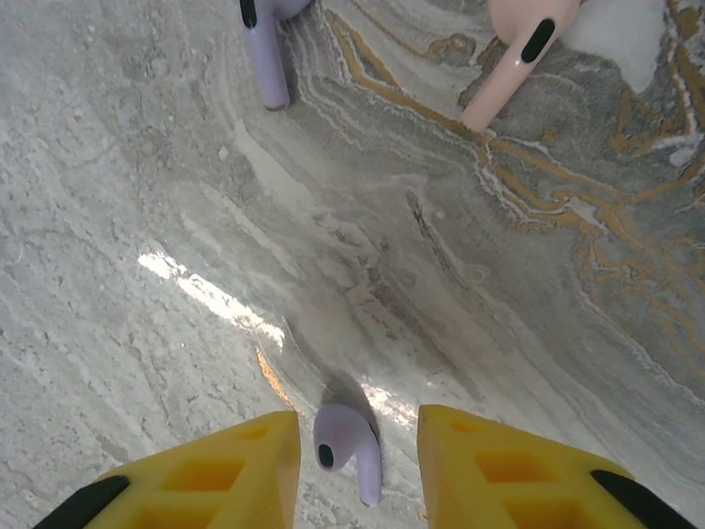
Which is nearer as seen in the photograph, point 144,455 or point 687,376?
point 687,376

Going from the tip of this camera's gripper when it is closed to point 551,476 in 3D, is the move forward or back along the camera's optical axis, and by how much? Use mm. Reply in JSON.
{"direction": "back", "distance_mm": 30}

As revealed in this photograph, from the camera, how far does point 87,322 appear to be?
11.7cm

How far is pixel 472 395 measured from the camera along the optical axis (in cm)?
11.0

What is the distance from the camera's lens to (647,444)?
0.107m

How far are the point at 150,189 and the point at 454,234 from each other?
0.075 meters

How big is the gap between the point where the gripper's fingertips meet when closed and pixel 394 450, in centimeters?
2.9

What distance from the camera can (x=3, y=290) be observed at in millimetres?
118

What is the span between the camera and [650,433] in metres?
0.107

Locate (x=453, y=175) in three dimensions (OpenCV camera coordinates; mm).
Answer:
(23, -20, 98)

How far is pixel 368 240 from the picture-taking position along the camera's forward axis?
0.103 meters

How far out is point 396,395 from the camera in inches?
4.41

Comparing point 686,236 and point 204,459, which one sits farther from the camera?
point 686,236

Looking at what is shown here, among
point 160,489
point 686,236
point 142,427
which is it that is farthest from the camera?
point 142,427

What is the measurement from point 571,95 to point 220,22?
7.8 cm

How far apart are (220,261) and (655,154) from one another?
0.103 m

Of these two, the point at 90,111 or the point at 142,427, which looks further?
the point at 142,427

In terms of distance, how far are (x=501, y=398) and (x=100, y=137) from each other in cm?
11.9

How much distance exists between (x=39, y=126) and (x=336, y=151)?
75mm

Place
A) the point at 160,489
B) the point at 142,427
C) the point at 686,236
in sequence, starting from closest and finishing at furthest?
the point at 160,489 → the point at 686,236 → the point at 142,427

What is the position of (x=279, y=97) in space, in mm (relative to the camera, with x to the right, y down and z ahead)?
(-16, -37, 94)

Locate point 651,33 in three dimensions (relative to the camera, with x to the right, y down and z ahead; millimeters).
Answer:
(60, -47, 87)

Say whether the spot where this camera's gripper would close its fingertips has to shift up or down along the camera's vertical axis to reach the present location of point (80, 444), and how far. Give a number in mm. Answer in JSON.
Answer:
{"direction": "down", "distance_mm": 19}

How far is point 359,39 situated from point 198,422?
0.353 feet

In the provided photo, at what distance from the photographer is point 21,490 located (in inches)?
5.30

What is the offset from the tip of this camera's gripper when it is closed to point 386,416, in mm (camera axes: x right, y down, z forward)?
(7, 5, 21)

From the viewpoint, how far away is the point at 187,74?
0.324ft
